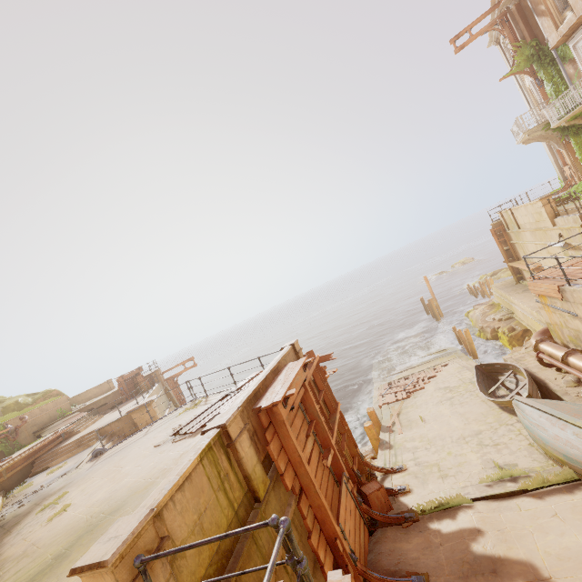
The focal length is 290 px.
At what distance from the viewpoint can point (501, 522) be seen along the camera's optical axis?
648 centimetres

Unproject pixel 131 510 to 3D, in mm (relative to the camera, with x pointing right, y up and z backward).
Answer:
(-3389, -4664, -6180)

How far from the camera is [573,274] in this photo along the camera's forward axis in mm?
9422

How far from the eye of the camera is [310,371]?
30.1 ft

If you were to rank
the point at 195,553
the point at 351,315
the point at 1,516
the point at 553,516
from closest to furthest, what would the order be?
the point at 195,553 → the point at 553,516 → the point at 1,516 → the point at 351,315

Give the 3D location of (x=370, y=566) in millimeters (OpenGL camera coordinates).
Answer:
(1816, -6298, -6641)

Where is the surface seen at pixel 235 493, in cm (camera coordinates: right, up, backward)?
(-89, -328, -472)

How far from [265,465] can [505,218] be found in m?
24.1

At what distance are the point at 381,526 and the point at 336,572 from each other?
20.3 ft

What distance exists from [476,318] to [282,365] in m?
23.9

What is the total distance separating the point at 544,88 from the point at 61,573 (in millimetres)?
29616

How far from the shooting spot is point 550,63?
56.5ft

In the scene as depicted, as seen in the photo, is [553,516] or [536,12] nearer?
[553,516]

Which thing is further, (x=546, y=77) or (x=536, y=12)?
(x=546, y=77)

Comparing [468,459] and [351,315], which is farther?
[351,315]

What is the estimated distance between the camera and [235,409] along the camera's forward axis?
5.46m

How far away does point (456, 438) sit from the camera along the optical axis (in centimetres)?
1068

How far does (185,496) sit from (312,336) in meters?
63.0

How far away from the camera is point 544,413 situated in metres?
7.99

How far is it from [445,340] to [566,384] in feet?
57.2

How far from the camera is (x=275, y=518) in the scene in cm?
249

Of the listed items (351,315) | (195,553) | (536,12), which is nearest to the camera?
(195,553)

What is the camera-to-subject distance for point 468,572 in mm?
5695
